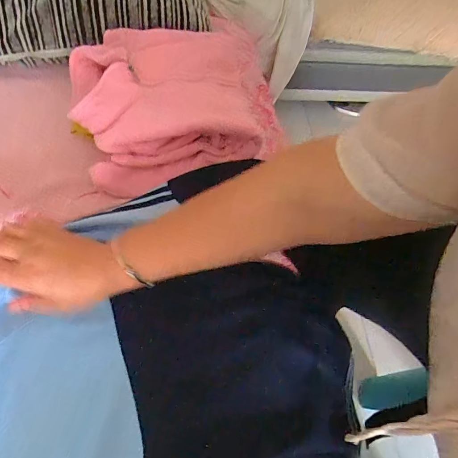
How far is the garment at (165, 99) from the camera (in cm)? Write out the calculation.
Edge pixels: (68, 115), (255, 115)
True size ~ 29.6 cm
Size in pixels = 255 - 68 = 187 px
Focal length ~ 350 px
Depth = focal length * true size / size in pixels = 350 * 29.6 / 187 = 55.4 cm
